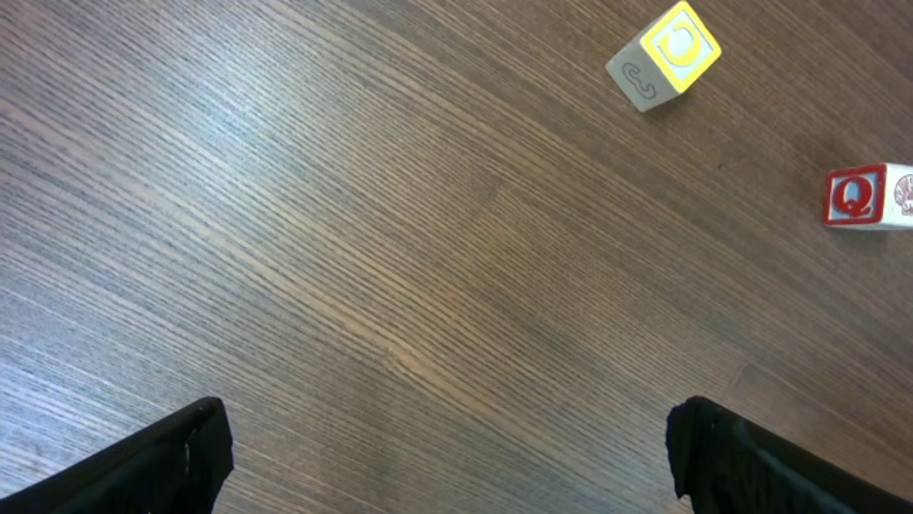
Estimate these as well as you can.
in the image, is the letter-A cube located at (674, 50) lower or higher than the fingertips higher
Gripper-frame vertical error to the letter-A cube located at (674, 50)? 6.5 cm up
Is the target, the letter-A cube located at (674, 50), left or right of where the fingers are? right
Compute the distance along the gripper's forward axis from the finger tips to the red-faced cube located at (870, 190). 14.9 cm
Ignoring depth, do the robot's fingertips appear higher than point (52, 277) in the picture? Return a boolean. false
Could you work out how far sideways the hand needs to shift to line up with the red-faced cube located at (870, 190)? 20.5 cm to the right
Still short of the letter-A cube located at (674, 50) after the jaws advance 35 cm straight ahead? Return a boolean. false
